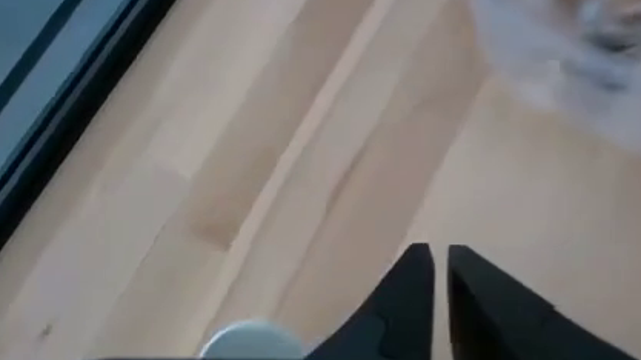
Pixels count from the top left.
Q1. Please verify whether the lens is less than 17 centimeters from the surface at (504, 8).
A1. No

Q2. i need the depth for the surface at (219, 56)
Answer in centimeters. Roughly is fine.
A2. Approx. 36 centimeters

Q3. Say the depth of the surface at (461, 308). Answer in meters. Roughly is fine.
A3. Approx. 0.08 meters

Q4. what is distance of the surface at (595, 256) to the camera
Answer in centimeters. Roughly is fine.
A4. Approx. 25 centimeters

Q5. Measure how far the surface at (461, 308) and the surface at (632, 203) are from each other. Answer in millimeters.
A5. Approx. 222 millimeters

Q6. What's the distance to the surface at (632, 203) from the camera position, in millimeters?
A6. Approx. 251 millimeters

